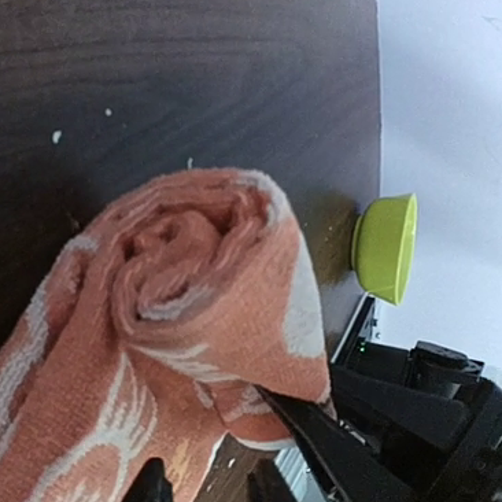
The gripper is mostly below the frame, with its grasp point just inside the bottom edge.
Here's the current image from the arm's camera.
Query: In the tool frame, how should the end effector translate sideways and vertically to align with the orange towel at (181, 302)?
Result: Left: 0.3 in, then up: 1.1 in.
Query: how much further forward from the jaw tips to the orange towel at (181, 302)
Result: Around 1.1 in.
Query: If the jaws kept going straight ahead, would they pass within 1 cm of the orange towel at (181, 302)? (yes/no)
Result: No.
